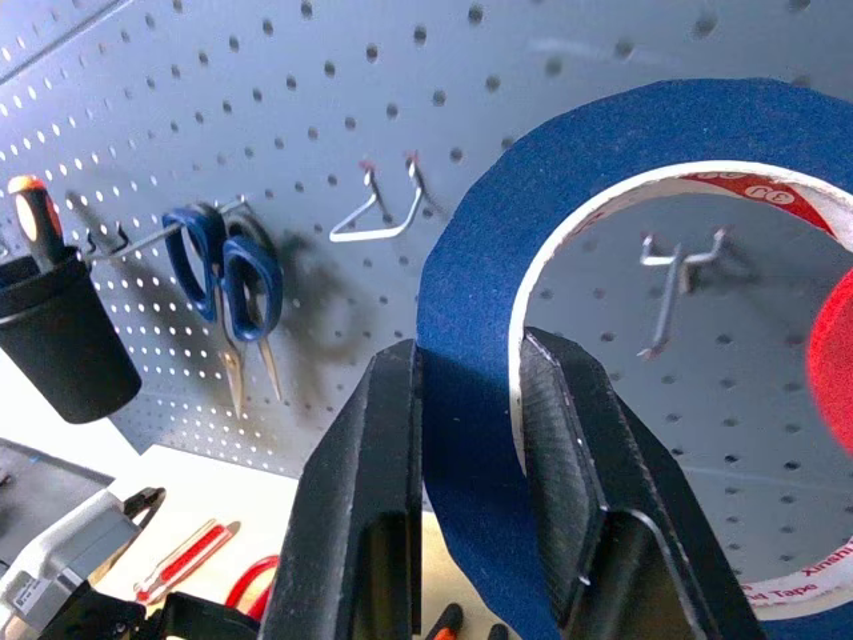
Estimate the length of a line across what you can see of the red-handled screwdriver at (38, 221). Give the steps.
Physical size ≈ 6.3 cm
Opposite edges: (23, 176), (54, 265)
Apparent size = √((54 − 23)² + (265 − 176)²) = 94 px
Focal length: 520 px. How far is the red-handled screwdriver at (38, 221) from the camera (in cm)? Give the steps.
Depth = focal length × physical size / apparent size = 520 × 6.3 / 94 = 34.9 cm
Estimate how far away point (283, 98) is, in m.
0.26
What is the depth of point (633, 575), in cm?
6.1
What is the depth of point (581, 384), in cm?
7.5
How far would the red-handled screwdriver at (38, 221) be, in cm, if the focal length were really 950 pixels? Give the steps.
Depth = focal length × physical size / apparent size = 950 × 6.3 / 94 = 63.7 cm
